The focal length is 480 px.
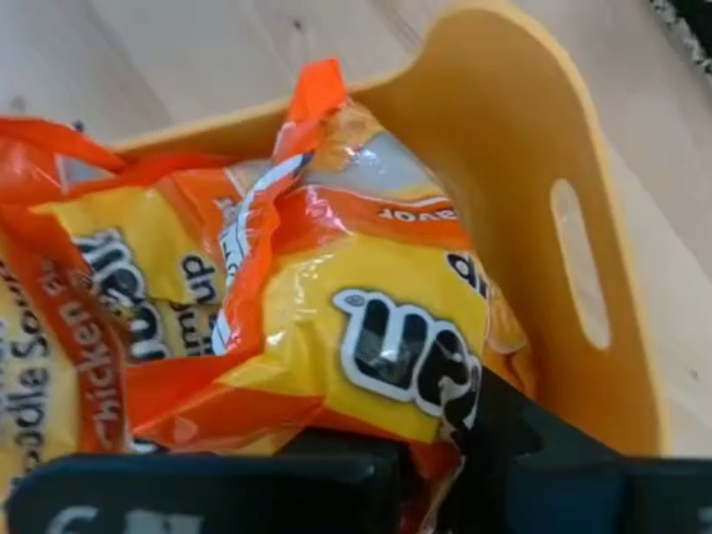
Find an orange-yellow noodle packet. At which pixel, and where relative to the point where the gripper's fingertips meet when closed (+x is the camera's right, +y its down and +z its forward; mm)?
(381, 327), offset (-9, -12, -40)

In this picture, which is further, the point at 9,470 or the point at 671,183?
the point at 671,183

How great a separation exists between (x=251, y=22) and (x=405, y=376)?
0.182 metres

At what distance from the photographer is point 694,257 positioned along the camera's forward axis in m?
0.188

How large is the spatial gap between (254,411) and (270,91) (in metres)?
0.162

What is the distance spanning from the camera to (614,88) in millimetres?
192

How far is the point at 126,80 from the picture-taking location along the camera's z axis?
0.200 meters

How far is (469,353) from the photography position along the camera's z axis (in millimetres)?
73

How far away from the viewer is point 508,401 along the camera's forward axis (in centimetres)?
7.3

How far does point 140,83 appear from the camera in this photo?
20.0cm

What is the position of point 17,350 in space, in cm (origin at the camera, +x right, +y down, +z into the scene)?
(-8.1, 2.0, 11.5)

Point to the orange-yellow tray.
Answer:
(589, 254)

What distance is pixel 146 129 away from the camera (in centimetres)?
20.0

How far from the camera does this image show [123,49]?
20.1cm

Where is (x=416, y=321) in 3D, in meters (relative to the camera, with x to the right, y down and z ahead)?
(0.009, 0.008, 0.071)

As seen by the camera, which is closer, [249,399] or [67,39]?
[249,399]

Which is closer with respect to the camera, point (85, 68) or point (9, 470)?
point (9, 470)

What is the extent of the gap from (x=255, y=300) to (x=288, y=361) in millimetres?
13
